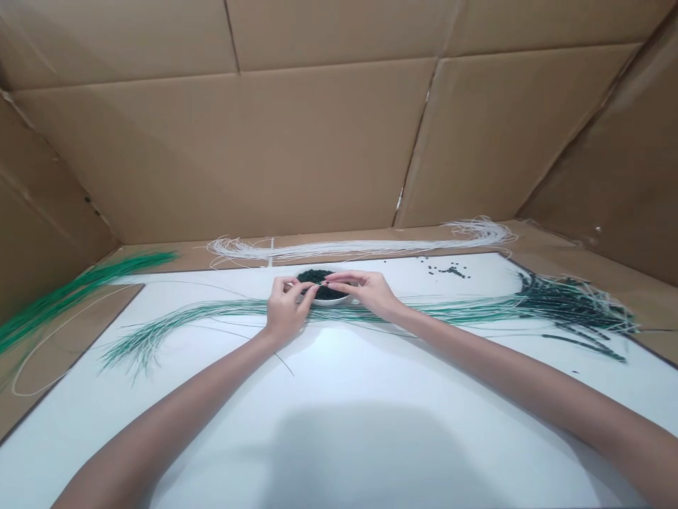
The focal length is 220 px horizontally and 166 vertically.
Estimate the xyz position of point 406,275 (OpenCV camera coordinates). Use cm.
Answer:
(13.0, 5.7, 48.7)

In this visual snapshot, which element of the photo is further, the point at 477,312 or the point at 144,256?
the point at 144,256

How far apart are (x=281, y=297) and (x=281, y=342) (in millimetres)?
84

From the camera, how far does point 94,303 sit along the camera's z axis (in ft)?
1.129

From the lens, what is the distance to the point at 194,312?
0.346 m

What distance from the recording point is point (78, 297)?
1.137 ft

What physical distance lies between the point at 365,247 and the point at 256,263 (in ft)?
0.878

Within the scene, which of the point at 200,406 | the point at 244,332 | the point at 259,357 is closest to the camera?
the point at 200,406

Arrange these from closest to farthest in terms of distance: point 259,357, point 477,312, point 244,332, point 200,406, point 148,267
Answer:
1. point 200,406
2. point 259,357
3. point 244,332
4. point 477,312
5. point 148,267

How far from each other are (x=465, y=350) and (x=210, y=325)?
0.349 metres

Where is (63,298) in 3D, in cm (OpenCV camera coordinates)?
(-53.4, 11.6, 33.9)

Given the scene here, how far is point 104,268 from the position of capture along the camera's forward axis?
0.428m

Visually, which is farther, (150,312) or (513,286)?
(513,286)

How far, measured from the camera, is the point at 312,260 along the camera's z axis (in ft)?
1.702

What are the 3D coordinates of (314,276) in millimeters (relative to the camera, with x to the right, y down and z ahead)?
(-49, 55, 426)

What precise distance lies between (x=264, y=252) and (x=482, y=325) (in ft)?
1.463

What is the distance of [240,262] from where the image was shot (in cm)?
49.1

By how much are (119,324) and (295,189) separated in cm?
111.8

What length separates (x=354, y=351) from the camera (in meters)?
0.319

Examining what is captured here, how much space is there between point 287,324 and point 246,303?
0.425 ft

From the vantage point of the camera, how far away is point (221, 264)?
48.0 centimetres

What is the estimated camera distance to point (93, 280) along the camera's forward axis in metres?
0.393

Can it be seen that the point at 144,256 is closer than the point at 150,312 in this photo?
No
